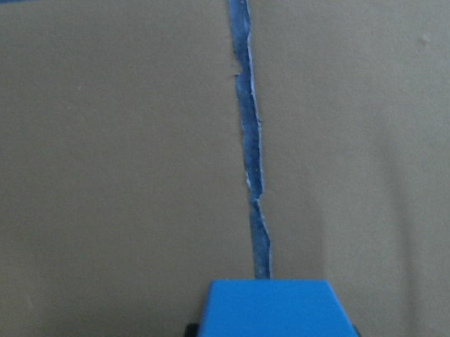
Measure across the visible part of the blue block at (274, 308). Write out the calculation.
Actual size ≈ 5.1 cm
Endpoints: (205, 308), (341, 308)
Size in pixels = 341 - 205 = 136 px
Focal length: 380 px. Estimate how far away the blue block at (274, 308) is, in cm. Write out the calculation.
Depth = focal length · actual size / size in pixels = 380 · 5.1 / 136 = 14.2 cm
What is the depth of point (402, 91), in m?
0.17
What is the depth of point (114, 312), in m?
0.17
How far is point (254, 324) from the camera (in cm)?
13.2
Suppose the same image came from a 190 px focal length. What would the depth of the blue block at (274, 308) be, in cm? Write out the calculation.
Depth = focal length · actual size / size in pixels = 190 · 5.1 / 136 = 7.1 cm
